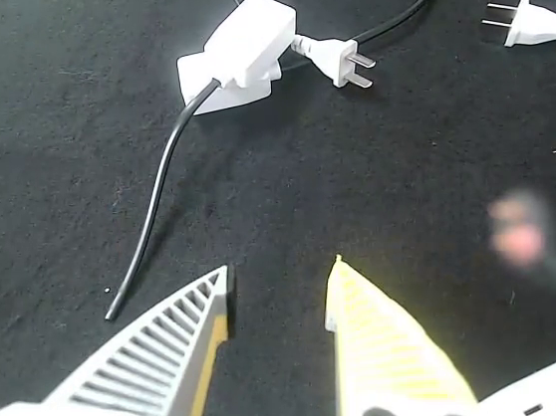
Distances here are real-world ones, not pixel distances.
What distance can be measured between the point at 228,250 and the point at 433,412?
0.167 metres

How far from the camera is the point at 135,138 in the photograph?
0.918 feet

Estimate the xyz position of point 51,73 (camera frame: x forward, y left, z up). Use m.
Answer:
(0.323, 0.165, 0.098)

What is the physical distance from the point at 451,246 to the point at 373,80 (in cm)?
11.0

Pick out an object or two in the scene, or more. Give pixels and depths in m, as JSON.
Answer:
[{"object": "two-prong plug", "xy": [334, 56], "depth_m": 0.255}]

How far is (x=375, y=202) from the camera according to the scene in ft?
0.756

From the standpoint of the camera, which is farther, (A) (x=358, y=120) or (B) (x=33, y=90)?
(B) (x=33, y=90)

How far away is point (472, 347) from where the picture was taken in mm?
193

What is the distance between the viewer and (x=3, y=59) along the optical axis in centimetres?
34.2

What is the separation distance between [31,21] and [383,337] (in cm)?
38.4

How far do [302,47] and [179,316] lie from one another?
0.672 ft

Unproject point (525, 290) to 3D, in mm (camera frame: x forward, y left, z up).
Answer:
(199, -107, -35)

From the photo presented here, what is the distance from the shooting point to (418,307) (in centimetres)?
20.4

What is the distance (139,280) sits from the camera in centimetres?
23.5

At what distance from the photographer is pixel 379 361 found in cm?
9.3

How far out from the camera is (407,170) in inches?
9.27

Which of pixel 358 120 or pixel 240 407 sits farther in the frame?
pixel 358 120

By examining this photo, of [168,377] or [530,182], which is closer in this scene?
[168,377]
